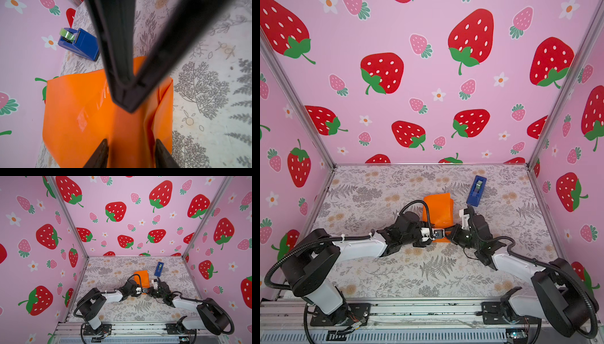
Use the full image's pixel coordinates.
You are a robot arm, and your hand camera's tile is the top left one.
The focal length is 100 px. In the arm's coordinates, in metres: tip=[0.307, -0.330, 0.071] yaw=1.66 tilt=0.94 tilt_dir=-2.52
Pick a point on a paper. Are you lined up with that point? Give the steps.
Paper: at (73, 110)
Where the gripper would land, going straight down: (131, 144)
Error right in the image ≈ -0.077 m
Error up in the image ≈ 0.034 m
Image right, in the arm's axes = (cos(yaw), sin(yaw)) = (cos(1.66), sin(1.66)) = (-0.089, 0.996)
Image up, in the arm's axes = (-sin(yaw), cos(yaw)) = (-0.996, -0.089)
Move = error right * image right + error up * image up = -0.077 * (-0.089, 0.996) + 0.034 * (-0.996, -0.089) = (-0.027, -0.080) m
Goal = tip + move = (0.307, -0.330) + (-0.027, -0.080) = (0.280, -0.410) m
Length of the move = sqrt((-0.027)^2 + (-0.080)^2) = 0.084 m
Lined up (within 0.02 m)? 0.084 >= 0.02, so no
